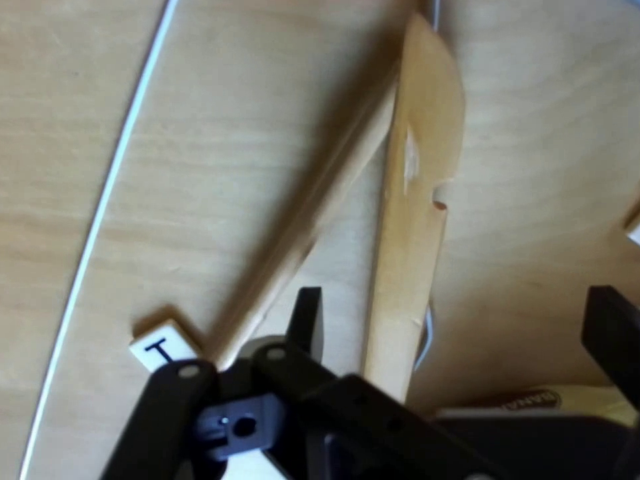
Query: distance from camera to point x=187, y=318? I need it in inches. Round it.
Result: ~7 in.
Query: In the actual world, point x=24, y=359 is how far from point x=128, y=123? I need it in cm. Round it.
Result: ~10 cm.
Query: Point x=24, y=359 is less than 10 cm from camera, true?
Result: Nope.
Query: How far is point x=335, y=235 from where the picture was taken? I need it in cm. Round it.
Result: ~17 cm.
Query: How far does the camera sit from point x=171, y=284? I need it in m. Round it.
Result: ~0.18 m.
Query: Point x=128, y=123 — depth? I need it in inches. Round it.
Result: ~6 in.
